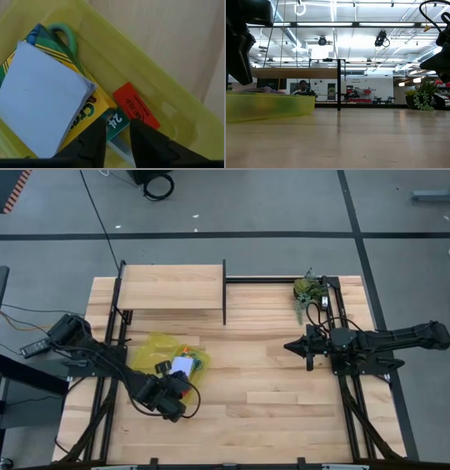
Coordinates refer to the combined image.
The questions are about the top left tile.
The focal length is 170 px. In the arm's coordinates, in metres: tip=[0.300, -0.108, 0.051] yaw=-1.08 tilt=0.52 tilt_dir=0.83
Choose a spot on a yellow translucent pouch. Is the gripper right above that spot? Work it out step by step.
Yellow translucent pouch: at (182, 106)
Spot straight below the gripper: (125, 124)
Error right in the picture ≈ 0.055 m
Error up in the picture ≈ 0.018 m
Picture right, in the arm's axes = (cos(yaw), sin(yaw)) = (cos(-1.08), sin(-1.08)) = (0.471, -0.882)
Picture up, in the arm's axes = (-sin(yaw), cos(yaw)) = (0.882, 0.471)
Move = error right × picture right + error up × picture up = 0.055 × (0.471, -0.882) + 0.018 × (0.882, 0.471) = (0.042, -0.040) m
Target = tip + move = (0.300, -0.108) + (0.042, -0.040) = (0.342, -0.148) m
Distance to move = √(0.042² + (-0.040)²) = 0.058 m
Lined up (within 0.02 m)? 0.058 ≥ 0.02, so no
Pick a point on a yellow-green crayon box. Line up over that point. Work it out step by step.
Yellow-green crayon box: at (100, 106)
Spot straight below the gripper: (125, 124)
Error right in the picture ≈ -0.018 m
Error up in the picture ≈ 0.015 m
Picture right, in the arm's axes = (cos(yaw), sin(yaw)) = (cos(-1.08), sin(-1.08)) = (0.471, -0.882)
Picture up, in the arm's axes = (-sin(yaw), cos(yaw)) = (0.882, 0.471)
Move = error right × picture right + error up × picture up = -0.018 × (0.471, -0.882) + 0.015 × (0.882, 0.471) = (0.005, 0.023) m
Target = tip + move = (0.300, -0.108) + (0.005, 0.023) = (0.305, -0.085) m
Distance to move = √(0.005² + 0.023²) = 0.024 m
Lined up to begin with (within 0.02 m)? 0.024 ≥ 0.02, so no
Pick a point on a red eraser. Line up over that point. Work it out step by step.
Red eraser: at (135, 106)
Spot straight below the gripper: (125, 124)
Error right in the picture ≈ 0.010 m
Error up in the picture ≈ 0.016 m
Picture right, in the arm's axes = (cos(yaw), sin(yaw)) = (cos(-1.08), sin(-1.08)) = (0.471, -0.882)
Picture up, in the arm's axes = (-sin(yaw), cos(yaw)) = (0.882, 0.471)
Move = error right × picture right + error up × picture up = 0.010 × (0.471, -0.882) + 0.016 × (0.882, 0.471) = (0.019, -0.001) m
Target = tip + move = (0.300, -0.108) + (0.019, -0.001) = (0.319, -0.109) m
Distance to move = √(0.019² + (-0.001)²) = 0.019 m
Lined up to begin with (within 0.02 m)? 0.019 < 0.02, so yes
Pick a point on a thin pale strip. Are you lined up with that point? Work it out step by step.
Thin pale strip: at (124, 152)
Spot straight below the gripper: (125, 124)
Error right in the picture ≈ -0.003 m
Error up in the picture ≈ -0.027 m
Picture right, in the arm's axes = (cos(yaw), sin(yaw)) = (cos(-1.08), sin(-1.08)) = (0.471, -0.882)
Picture up, in the arm's axes = (-sin(yaw), cos(yaw)) = (0.882, 0.471)
Move = error right × picture right + error up × picture up = -0.003 × (0.471, -0.882) + (-0.027) × (0.882, 0.471) = (-0.025, -0.010) m
Target = tip + move = (0.300, -0.108) + (-0.025, -0.010) = (0.275, -0.118) m
Distance to move = √((-0.025)² + (-0.010)²) = 0.027 m
Lined up (within 0.02 m)? 0.027 ≥ 0.02, so no
